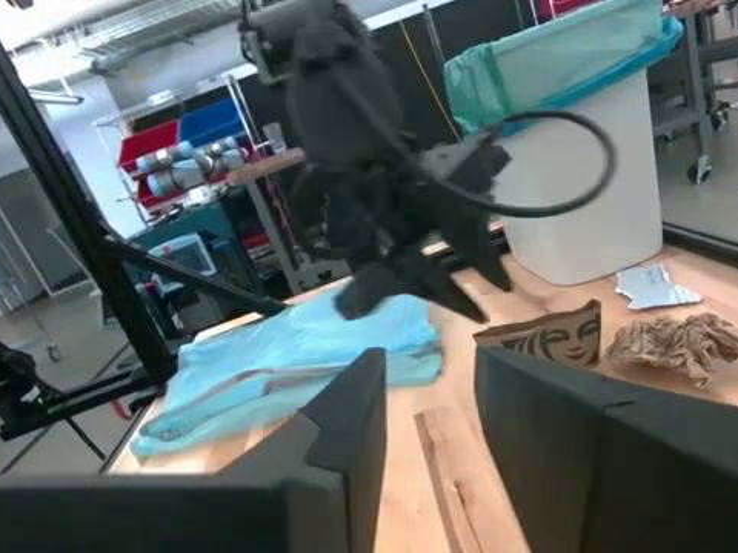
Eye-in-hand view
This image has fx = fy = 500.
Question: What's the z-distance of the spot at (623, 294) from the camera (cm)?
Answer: about 53.0 cm

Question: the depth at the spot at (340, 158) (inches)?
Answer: about 11.8 in

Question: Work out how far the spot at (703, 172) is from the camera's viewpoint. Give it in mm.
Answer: about 2958 mm

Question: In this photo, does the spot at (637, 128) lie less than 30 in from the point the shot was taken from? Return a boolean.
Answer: true

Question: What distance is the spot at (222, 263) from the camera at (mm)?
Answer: about 2752 mm

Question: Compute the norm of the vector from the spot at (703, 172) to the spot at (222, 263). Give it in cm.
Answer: about 290.9 cm

